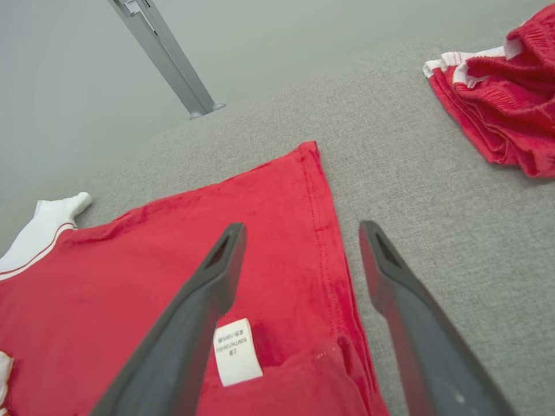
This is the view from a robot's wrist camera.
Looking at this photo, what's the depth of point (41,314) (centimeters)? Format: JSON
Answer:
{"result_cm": 26.7}
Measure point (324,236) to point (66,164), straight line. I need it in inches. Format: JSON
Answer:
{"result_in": 36.3}
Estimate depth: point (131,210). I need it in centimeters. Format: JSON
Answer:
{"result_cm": 29.4}
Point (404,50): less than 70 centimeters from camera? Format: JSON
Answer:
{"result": true}
